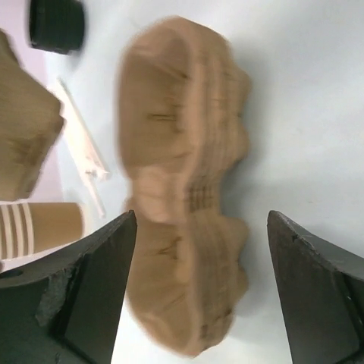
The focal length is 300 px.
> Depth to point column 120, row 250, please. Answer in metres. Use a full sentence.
The distance from the camera to point column 120, row 250 is 0.128 metres.
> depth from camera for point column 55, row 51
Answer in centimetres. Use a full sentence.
Point column 55, row 51 appears at a camera distance of 46.3 centimetres.
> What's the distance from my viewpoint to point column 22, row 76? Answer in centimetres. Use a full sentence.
From the lens, point column 22, row 76 is about 16.0 centimetres away.
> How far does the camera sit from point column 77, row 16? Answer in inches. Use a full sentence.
The camera sees point column 77, row 16 at a depth of 17.3 inches.
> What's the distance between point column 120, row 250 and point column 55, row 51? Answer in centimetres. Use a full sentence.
In the real scene, point column 120, row 250 and point column 55, row 51 are separated by 43.7 centimetres, point to point.
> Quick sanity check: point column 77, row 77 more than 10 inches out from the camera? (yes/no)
yes
